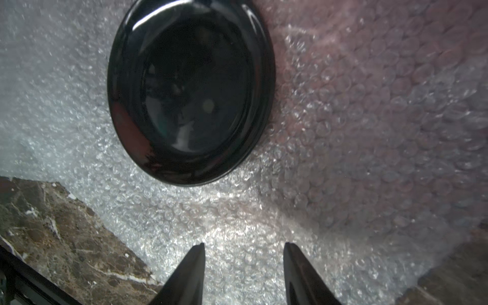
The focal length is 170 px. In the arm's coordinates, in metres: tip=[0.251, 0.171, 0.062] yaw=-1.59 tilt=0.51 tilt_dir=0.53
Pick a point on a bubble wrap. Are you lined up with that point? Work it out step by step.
Bubble wrap: at (361, 178)
Where the gripper would land: (259, 219)
Error right in the picture ≈ 0.073 m
Error up in the picture ≈ 0.035 m
Picture right, in the arm's axes = (cos(yaw), sin(yaw)) = (cos(-1.59), sin(-1.59)) = (-0.019, -1.000)
Picture up, in the arm's axes = (-sin(yaw), cos(yaw)) = (1.000, -0.019)
Move = error right · picture right + error up · picture up = 0.073 · (-0.019, -1.000) + 0.035 · (1.000, -0.019) = (0.034, -0.074) m
New position = tip + move = (0.251, 0.171) + (0.034, -0.074) = (0.285, 0.097) m
Distance to move = √(0.034² + (-0.074)²) = 0.081 m
Lined up (within 0.02 m)? 0.081 ≥ 0.02, so no
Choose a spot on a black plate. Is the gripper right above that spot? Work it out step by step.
Black plate: at (190, 78)
Where the gripper would land: (259, 219)
Error right in the picture ≈ -0.051 m
Error up in the picture ≈ 0.106 m
Picture right, in the arm's axes = (cos(yaw), sin(yaw)) = (cos(-1.59), sin(-1.59)) = (-0.019, -1.000)
Picture up, in the arm's axes = (-sin(yaw), cos(yaw)) = (1.000, -0.019)
Move = error right · picture right + error up · picture up = -0.051 · (-0.019, -1.000) + 0.106 · (1.000, -0.019) = (0.107, 0.049) m
New position = tip + move = (0.251, 0.171) + (0.107, 0.049) = (0.358, 0.220) m
Distance to move = √(0.107² + 0.049²) = 0.118 m
Lined up (within 0.02 m)? 0.118 ≥ 0.02, so no
